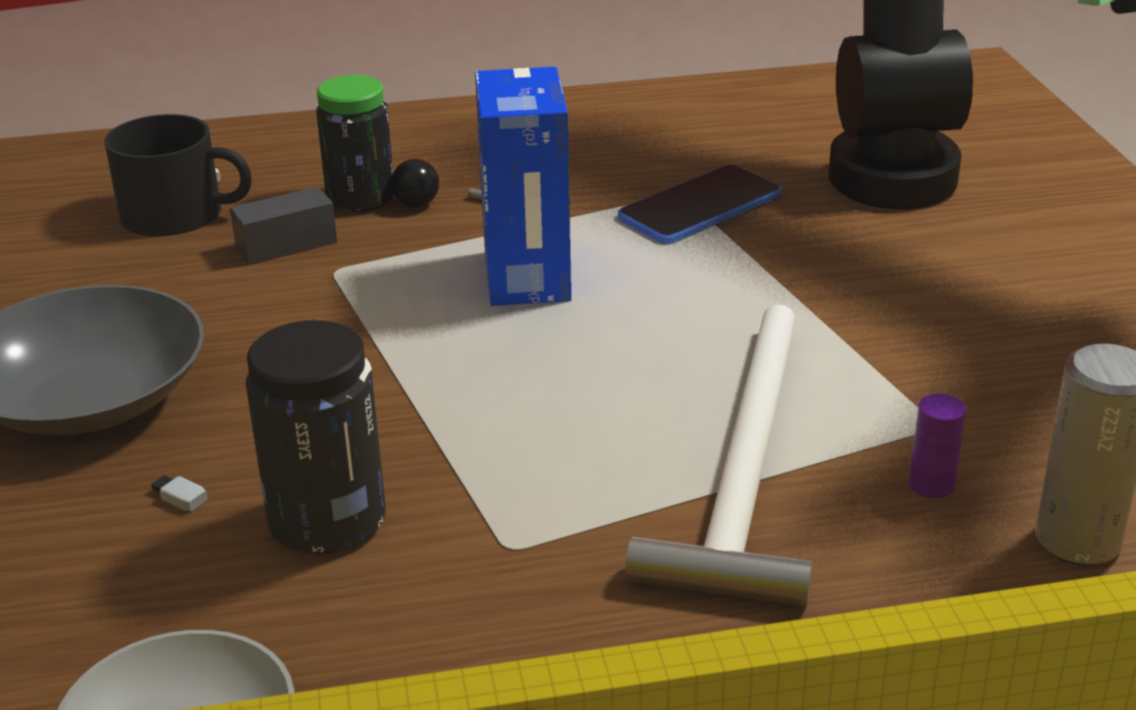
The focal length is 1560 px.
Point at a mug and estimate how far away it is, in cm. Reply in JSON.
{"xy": [171, 178], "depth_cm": 133.0}
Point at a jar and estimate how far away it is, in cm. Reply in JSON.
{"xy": [355, 143], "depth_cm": 134.4}
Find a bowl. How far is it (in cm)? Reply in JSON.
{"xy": [92, 357], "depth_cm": 118.4}
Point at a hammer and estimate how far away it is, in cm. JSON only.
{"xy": [736, 499], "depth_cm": 98.8}
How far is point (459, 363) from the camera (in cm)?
117.3
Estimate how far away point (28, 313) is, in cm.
118.1
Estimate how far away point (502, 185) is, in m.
1.19
